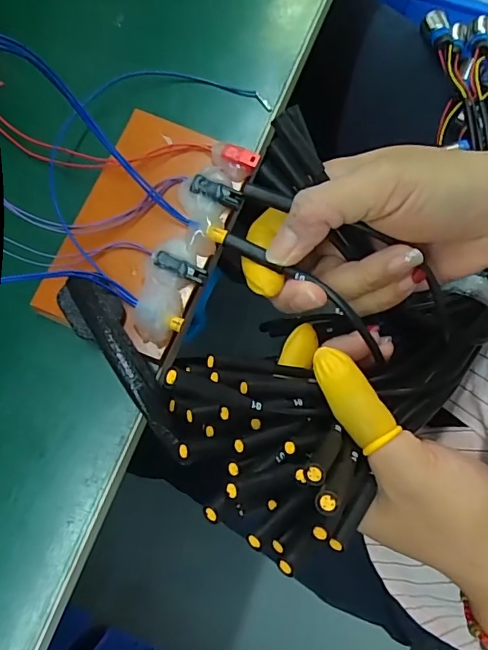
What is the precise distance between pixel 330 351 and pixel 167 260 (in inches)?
3.53

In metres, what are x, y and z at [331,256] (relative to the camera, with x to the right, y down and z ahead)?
(0.046, -0.037, 0.262)

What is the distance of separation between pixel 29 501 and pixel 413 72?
0.41 meters

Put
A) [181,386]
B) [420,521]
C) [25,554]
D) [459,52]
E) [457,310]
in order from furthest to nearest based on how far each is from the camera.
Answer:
[459,52]
[457,310]
[25,554]
[420,521]
[181,386]

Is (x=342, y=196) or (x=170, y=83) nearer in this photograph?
(x=342, y=196)

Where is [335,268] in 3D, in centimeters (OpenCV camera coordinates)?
(4.7, -2.9, 25.4)

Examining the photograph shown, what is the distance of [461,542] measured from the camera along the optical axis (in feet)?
0.68

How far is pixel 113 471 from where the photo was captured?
23.6cm

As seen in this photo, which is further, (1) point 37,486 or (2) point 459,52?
(2) point 459,52

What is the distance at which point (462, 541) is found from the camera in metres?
0.20

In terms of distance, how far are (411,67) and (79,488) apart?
39.7 cm

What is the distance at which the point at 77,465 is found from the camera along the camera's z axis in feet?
0.78

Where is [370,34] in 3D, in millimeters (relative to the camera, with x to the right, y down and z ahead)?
(102, -235, 398)

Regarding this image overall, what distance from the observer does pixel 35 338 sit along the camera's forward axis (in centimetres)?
24.9

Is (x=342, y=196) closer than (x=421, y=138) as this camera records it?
Yes

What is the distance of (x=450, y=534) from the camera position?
0.20 meters

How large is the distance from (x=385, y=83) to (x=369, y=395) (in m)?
0.30

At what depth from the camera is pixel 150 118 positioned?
0.863 ft

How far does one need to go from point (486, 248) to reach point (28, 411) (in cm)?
24.0

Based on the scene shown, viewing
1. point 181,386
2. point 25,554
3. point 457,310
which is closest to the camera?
point 181,386

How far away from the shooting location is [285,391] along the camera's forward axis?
0.22m

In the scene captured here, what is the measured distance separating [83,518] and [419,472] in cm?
15.3

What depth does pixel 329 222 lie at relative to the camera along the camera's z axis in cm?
22.1
